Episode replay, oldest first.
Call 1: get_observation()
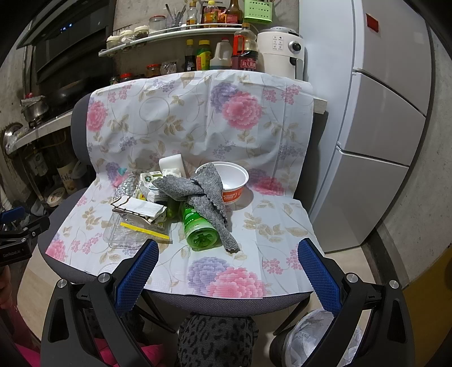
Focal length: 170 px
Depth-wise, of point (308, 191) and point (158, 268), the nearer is point (158, 268).
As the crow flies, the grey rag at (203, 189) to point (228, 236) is 11.1 cm.
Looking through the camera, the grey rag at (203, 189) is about 36.6 cm away.
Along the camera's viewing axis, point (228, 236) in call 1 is 34.6 cm out.
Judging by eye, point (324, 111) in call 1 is 53.1 cm from the camera.
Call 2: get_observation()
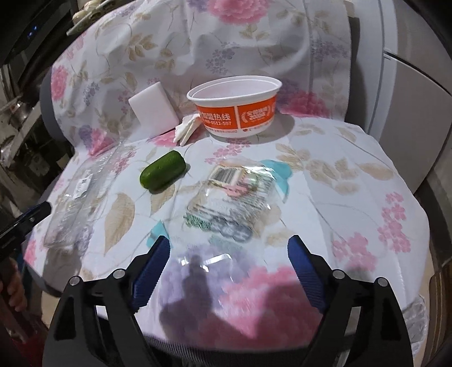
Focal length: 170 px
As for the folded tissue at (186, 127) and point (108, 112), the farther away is point (108, 112).
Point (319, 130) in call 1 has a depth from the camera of 58.6 cm.
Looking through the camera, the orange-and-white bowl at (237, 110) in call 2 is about 20.4 cm away.
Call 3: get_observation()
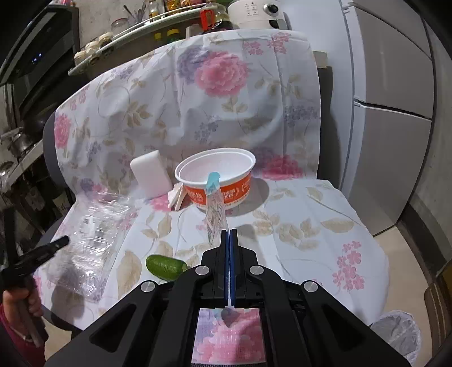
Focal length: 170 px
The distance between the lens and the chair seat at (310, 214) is 25.8 cm.
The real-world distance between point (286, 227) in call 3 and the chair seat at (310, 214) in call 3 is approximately 5.0 cm.
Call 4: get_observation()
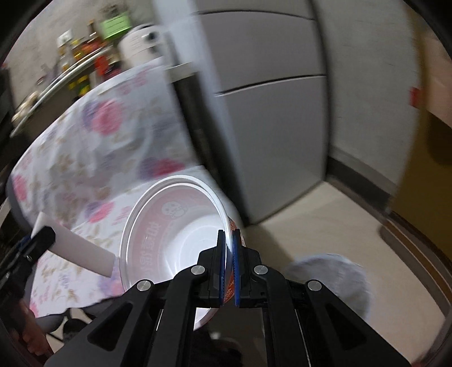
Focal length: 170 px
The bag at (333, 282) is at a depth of 37.4 cm.
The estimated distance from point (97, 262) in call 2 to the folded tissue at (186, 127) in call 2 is 22.8 cm.
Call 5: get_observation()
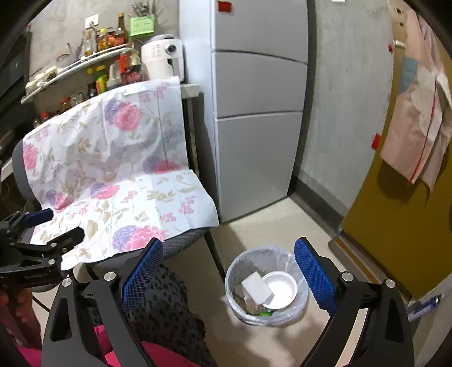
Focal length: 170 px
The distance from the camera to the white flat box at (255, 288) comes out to 51.6 cm.
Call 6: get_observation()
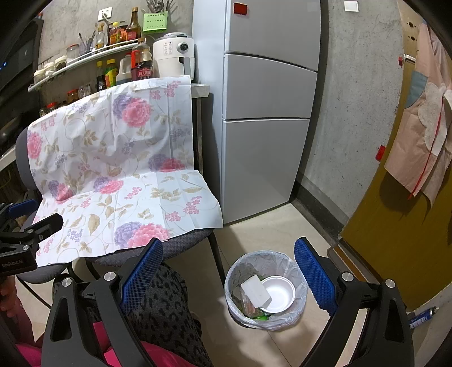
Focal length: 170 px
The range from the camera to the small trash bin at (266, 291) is 51.7 cm.
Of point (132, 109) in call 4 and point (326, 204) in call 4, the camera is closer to point (132, 109) in call 4.
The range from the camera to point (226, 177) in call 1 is 52.8 cm.
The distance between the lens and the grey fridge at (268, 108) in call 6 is 66.2 cm.
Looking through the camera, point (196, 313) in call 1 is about 30.5 cm away.
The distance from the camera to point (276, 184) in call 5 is 102.4 cm.
